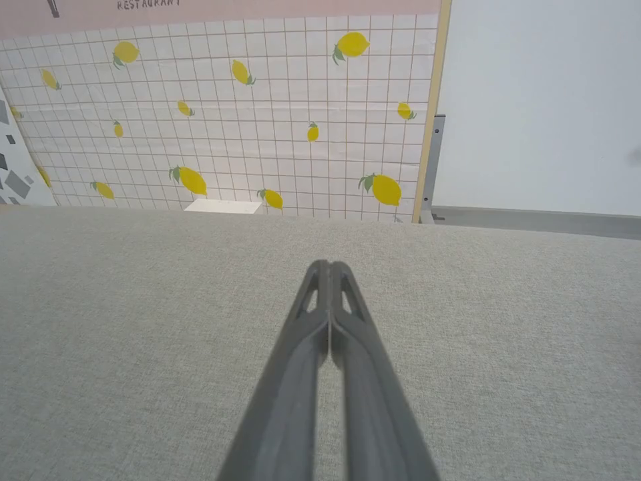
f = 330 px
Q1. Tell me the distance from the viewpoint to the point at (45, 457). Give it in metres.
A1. 0.191 m

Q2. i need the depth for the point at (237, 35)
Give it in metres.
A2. 0.792 m

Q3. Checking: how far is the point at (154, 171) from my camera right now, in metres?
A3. 1.036 m

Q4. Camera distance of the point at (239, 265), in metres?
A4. 0.349 m

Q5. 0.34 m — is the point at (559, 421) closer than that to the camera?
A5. Yes

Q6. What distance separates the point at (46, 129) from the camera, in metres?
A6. 1.023 m

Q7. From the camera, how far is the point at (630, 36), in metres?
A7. 0.774 m

